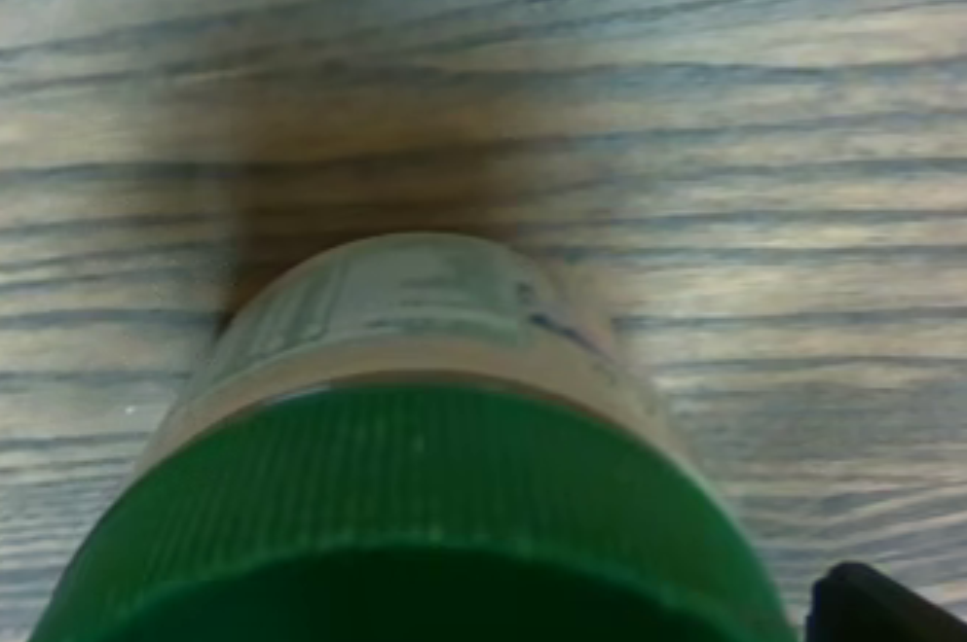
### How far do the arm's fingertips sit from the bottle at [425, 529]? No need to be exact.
4 centimetres

